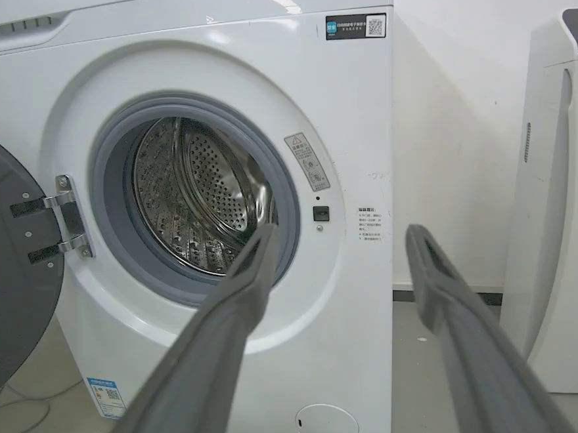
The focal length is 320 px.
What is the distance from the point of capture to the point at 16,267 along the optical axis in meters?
0.506

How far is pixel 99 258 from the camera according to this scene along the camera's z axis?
0.589 metres

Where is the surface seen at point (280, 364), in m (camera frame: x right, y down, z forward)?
(-0.013, 0.242, 0.538)

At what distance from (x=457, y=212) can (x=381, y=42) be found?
25.82 inches

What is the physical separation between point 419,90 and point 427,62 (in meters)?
0.066

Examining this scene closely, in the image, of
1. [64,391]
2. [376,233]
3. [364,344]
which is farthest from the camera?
[64,391]

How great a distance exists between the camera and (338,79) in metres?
0.365

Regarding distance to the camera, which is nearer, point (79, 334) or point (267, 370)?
point (267, 370)

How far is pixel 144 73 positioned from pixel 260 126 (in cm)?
16.8

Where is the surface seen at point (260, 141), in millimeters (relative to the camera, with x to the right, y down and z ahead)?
(-36, -99, 435)

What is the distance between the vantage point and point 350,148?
38.7cm

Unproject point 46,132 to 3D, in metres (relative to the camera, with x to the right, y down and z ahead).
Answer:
(-0.351, -0.123, 0.517)

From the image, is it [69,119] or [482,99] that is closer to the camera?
[69,119]

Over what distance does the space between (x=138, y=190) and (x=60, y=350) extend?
71.9 centimetres

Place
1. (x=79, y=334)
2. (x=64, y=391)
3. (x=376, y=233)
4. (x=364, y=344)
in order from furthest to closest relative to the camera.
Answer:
1. (x=64, y=391)
2. (x=79, y=334)
3. (x=364, y=344)
4. (x=376, y=233)

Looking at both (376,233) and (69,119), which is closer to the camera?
(376,233)

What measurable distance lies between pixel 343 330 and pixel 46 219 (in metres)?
0.473

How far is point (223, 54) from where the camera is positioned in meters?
0.401

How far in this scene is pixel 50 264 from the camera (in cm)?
54.0

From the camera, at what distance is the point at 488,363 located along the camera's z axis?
0.193ft

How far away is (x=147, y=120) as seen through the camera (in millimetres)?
476

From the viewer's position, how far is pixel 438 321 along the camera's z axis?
0.078 meters

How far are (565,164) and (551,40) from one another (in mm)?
207
